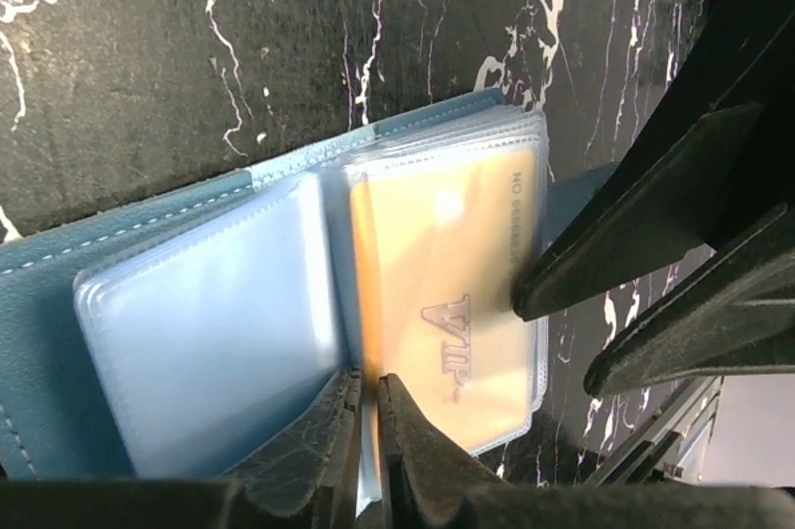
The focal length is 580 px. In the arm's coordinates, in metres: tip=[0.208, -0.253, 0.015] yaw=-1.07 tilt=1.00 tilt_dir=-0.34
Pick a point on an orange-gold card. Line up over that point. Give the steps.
Orange-gold card: pixel (442, 213)
Where the gripper would land: (341, 376)
Error right in the picture ≈ 0.013 m
Error up in the picture ≈ 0.043 m
Picture right, in the arm's axes = (cos(yaw), sin(yaw)) = (cos(-1.07), sin(-1.07)) = (0.480, -0.877)
Picture up, in the arm's axes = (-sin(yaw), cos(yaw)) = (0.877, 0.480)
Move = error right × picture right + error up × picture up = 0.013 × (0.480, -0.877) + 0.043 × (0.877, 0.480) = (0.044, 0.009) m
Target = tip + move = (0.208, -0.253) + (0.044, 0.009) = (0.252, -0.244) m
Distance to move = √(0.044² + 0.009²) = 0.045 m
Lined up already (within 0.02 m)? 0.045 ≥ 0.02, so no
